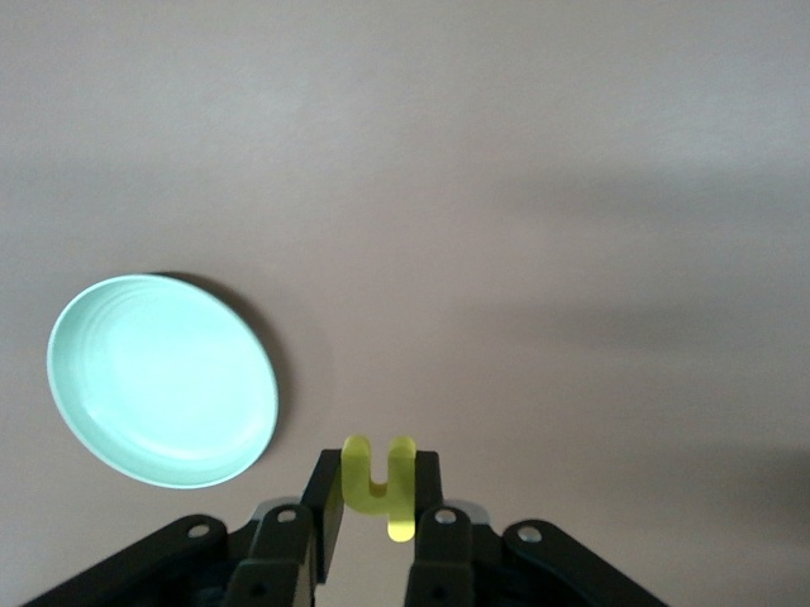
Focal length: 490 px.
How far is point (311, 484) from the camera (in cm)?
13.5
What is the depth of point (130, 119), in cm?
37.0
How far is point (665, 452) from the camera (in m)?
0.421
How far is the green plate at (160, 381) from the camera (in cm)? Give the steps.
Real span ≈ 19.9 cm
Edge pixels: (77, 295), (249, 467)
Apparent span = √((249 − 77)² + (467 − 295)²) = 243 px
Depth = focal length × real span / apparent span = 490 × 19.9 / 243 = 40.1 cm
